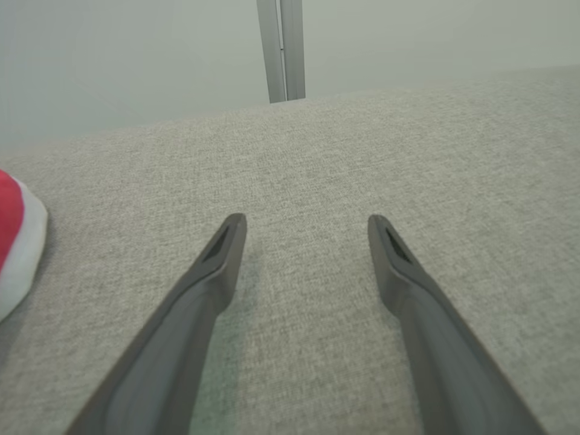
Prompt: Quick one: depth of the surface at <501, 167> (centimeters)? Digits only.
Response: 14.3

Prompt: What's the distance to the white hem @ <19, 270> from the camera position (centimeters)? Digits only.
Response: 10.5

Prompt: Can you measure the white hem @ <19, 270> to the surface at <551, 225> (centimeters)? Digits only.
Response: 20.4

